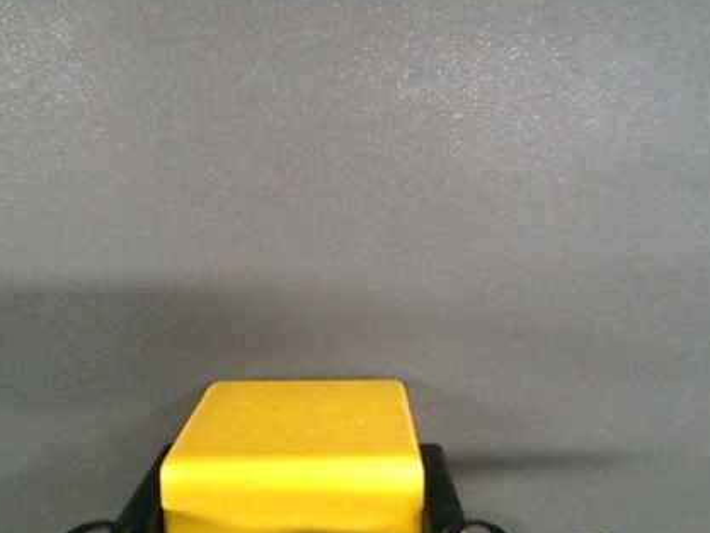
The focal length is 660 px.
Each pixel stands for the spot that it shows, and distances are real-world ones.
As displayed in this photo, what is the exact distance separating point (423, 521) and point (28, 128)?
129 mm

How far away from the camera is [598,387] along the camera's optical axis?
178 millimetres

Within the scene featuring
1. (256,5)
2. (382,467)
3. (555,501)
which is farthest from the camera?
(555,501)

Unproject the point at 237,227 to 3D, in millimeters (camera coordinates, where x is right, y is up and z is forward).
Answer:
(-30, 10, 166)

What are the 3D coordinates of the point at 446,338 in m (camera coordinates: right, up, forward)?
(0.024, -0.019, 0.173)

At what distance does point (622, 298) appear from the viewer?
0.578 feet

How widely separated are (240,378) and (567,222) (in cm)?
9.4

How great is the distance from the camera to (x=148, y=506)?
12.8 centimetres

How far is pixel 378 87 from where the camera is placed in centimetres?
16.5

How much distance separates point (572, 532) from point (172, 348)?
11.9cm

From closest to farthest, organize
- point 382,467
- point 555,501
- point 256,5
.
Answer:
point 382,467 → point 256,5 → point 555,501

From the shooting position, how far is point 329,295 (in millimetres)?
170

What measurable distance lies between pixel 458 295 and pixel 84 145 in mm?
102

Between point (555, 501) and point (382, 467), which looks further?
point (555, 501)

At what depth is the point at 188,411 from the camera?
0.17 m

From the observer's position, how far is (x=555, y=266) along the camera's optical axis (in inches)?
6.84

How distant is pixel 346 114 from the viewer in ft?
0.54

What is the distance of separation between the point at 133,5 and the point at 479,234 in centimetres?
10.3

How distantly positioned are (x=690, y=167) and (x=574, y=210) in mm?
33

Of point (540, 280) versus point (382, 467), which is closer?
point (382, 467)

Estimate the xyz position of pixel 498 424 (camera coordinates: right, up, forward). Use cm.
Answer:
(3.8, -4.2, 17.7)

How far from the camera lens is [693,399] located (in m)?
0.18
